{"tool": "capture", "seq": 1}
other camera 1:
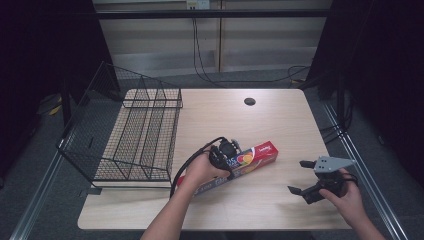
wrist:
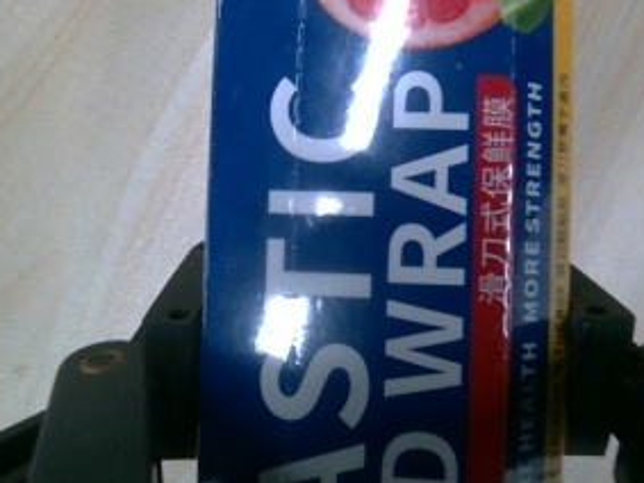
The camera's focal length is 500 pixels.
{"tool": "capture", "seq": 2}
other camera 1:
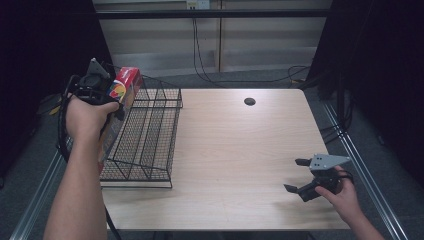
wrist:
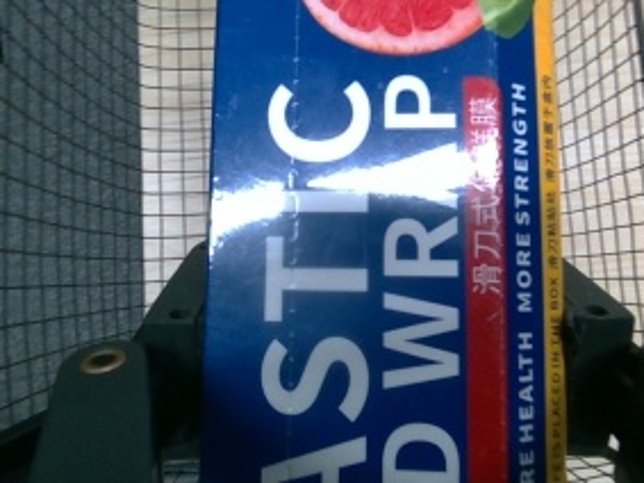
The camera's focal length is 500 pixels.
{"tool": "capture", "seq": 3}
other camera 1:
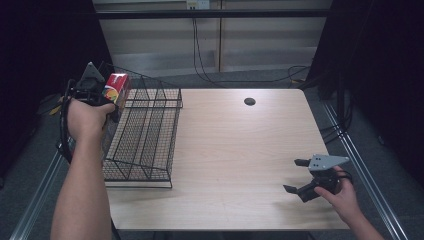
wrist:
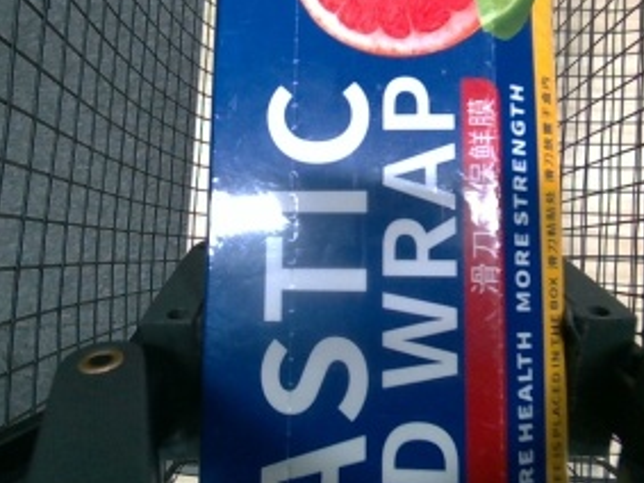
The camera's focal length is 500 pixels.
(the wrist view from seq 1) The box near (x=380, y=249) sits 5.6 centimeters from the camera.
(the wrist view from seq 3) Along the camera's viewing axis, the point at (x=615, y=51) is 31.0 centimeters out.
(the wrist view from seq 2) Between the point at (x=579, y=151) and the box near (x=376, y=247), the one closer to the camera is the box near (x=376, y=247).
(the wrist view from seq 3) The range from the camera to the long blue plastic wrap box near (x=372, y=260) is 5.8 centimeters.
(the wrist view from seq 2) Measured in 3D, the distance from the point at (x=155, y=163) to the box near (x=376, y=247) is 30.3 centimeters.
